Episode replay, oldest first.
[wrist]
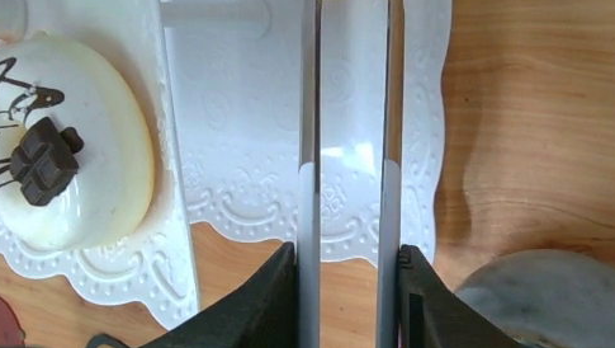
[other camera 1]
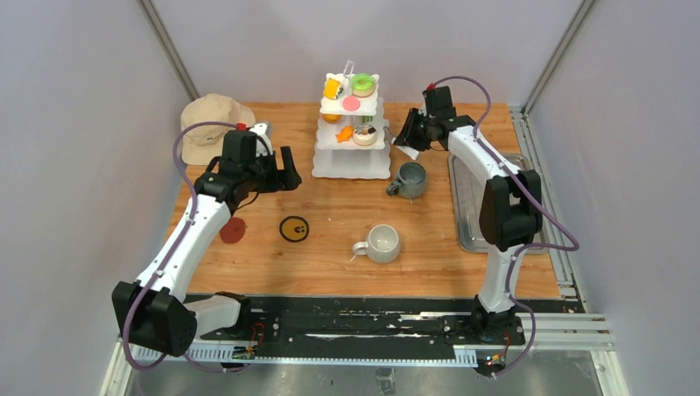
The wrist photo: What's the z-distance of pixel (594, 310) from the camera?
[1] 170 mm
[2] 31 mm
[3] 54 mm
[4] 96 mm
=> 1
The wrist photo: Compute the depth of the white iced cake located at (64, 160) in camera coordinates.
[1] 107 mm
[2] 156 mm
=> 2
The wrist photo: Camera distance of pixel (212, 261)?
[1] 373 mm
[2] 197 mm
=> 1
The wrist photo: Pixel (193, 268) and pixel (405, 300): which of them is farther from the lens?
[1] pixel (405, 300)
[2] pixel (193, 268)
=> 2
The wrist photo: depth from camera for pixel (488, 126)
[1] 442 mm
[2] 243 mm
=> 2
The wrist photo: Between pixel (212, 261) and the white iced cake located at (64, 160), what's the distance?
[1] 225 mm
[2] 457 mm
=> 1
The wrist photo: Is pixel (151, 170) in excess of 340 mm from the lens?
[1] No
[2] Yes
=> 1
